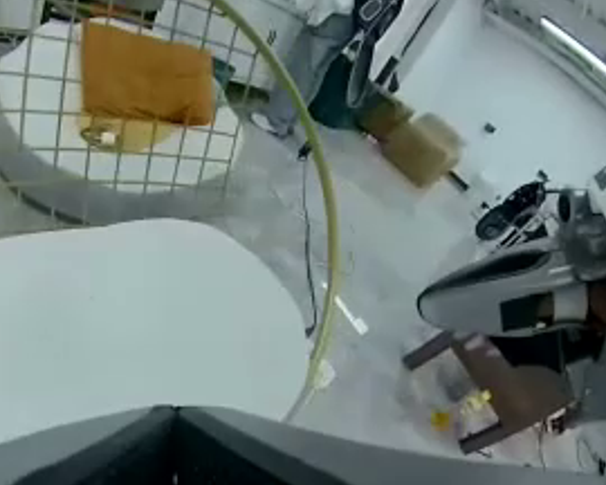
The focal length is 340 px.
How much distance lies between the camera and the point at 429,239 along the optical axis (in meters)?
2.949

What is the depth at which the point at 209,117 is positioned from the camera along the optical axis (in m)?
1.251

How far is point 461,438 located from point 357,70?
2122 millimetres

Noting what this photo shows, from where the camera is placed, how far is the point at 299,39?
81.41 inches

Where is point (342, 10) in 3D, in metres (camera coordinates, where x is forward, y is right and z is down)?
(1.889, 0.318, -1.356)

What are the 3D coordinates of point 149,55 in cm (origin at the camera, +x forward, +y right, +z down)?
(107.6, -52.0, -71.3)

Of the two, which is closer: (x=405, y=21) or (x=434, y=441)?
(x=434, y=441)

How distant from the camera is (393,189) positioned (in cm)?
329.9

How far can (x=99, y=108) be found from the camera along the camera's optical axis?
970mm

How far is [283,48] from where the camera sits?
2.349 meters

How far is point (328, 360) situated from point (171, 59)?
126.6 cm

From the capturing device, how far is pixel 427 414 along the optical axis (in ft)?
4.596

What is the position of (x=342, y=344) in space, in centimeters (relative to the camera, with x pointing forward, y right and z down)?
(133.1, 16.1, 38.6)

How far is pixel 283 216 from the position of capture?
1.651 meters

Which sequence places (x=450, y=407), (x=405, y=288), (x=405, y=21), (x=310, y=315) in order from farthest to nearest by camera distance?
1. (x=405, y=21)
2. (x=405, y=288)
3. (x=450, y=407)
4. (x=310, y=315)

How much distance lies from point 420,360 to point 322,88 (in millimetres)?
2763

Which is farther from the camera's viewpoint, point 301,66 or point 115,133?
point 301,66

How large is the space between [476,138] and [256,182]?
5.572 meters

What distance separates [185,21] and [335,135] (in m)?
1.822

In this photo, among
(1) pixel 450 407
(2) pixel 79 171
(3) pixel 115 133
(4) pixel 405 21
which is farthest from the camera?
(4) pixel 405 21

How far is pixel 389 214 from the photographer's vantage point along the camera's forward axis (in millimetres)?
2730

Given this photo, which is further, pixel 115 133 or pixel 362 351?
pixel 362 351

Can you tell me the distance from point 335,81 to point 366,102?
829 mm
